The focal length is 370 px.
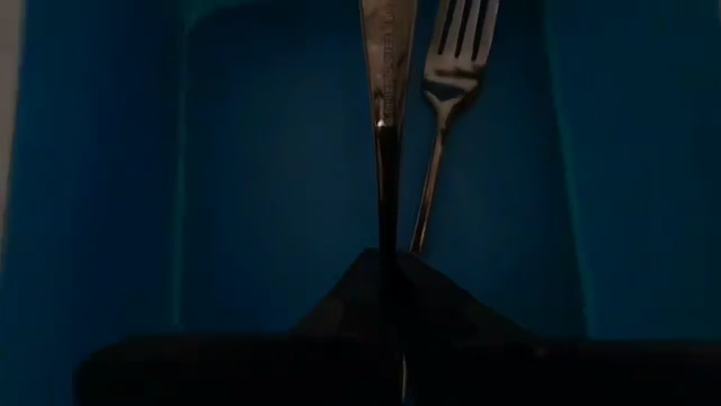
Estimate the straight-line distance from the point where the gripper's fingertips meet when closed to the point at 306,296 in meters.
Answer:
0.05

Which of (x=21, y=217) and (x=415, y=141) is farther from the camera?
(x=415, y=141)

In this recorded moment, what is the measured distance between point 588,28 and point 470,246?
0.09 meters

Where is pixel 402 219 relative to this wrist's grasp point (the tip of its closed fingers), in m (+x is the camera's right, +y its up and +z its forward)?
(0.006, 0.014, 0.036)

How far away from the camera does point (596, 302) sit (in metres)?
0.13

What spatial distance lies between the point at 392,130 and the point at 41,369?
0.396ft

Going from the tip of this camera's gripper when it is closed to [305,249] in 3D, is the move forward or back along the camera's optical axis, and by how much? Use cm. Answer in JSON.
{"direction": "forward", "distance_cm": 4.0}

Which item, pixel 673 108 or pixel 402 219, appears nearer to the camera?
pixel 673 108

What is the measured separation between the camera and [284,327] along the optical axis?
0.15 metres

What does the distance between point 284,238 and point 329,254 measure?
2.0 centimetres

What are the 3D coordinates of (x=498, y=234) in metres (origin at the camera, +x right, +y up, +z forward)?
(0.053, -0.011, 0.142)

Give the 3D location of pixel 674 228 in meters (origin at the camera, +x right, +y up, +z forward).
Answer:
(0.082, -0.006, 0.095)

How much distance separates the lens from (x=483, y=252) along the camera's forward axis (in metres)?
0.14

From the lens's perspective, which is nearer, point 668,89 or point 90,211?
point 668,89

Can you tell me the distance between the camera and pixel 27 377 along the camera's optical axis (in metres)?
0.10

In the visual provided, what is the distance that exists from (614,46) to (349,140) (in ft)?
0.32

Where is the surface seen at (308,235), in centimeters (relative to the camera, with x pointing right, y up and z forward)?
(-2.3, -1.2, 15.1)

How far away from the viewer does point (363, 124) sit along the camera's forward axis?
6.11 inches

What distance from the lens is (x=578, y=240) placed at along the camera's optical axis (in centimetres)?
13.7

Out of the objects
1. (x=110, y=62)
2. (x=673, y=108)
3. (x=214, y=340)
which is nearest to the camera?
(x=214, y=340)

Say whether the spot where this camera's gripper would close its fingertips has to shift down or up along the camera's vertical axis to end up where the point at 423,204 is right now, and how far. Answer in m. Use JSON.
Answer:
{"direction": "up", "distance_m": 0.020}

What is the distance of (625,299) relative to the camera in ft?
0.38

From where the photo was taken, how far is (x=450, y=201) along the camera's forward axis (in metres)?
0.15

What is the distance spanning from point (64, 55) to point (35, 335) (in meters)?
0.09

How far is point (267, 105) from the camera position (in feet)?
0.53

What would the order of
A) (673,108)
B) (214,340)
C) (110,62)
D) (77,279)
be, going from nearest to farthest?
(214,340), (673,108), (77,279), (110,62)

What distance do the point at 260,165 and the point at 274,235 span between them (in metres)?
0.03
